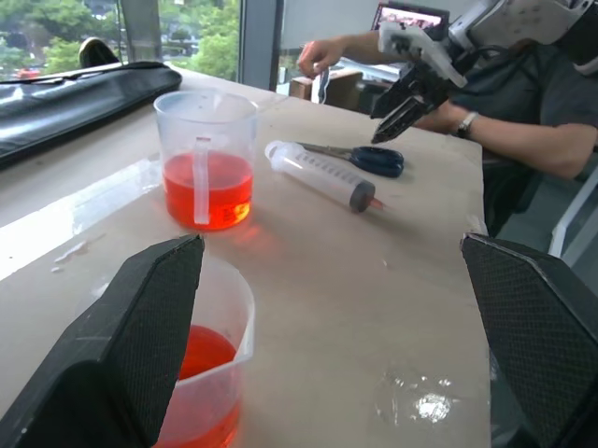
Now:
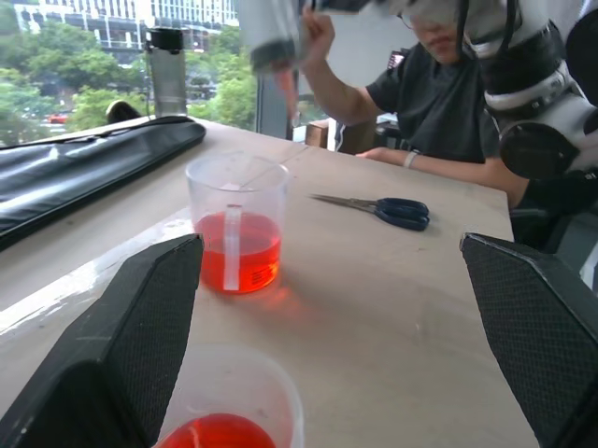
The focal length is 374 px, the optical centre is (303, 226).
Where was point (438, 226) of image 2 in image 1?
[412, 173]
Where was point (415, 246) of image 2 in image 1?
[388, 191]
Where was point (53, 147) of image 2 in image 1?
[18, 88]
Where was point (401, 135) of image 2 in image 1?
[384, 91]
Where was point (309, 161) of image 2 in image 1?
[288, 111]
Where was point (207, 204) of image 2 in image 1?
[176, 138]
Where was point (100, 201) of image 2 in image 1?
[70, 143]
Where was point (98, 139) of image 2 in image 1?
[67, 81]
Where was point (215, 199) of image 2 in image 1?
[183, 131]
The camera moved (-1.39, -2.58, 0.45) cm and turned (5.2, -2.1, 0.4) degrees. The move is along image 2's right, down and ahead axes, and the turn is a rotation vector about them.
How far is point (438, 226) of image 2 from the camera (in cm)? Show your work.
In image 1: (412, 173)
Lens distortion: small
Without the rotation = (412, 173) rotated by (-5.2, 2.1, -0.4) degrees = (426, 206)
Parallax in y = 206 - 226 = -20 px
Pixels from centre = 206 - 226 = -20 px
Depth = (focal length × move down - pixels from centre × move ahead) / parallax = (374 × (-2.58) - (-20) × 0.45) / (-20) = (-964.92 - (-9)) / (-20) = -955.92 / (-20) = 47.8 cm
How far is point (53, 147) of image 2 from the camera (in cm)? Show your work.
In image 1: (18, 88)
Lens distortion: too large to triangulate
Estimated depth ≈ 48.4 cm
